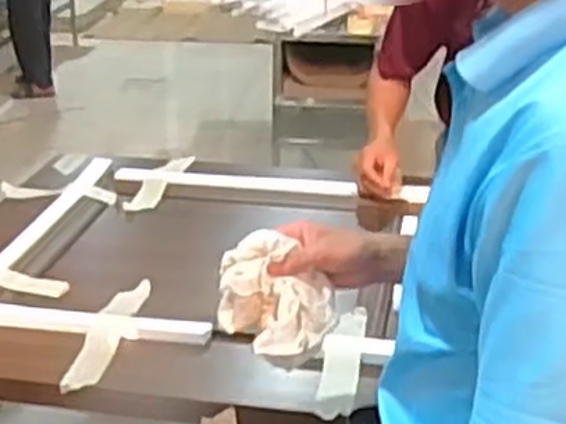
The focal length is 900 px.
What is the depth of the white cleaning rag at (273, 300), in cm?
91.7
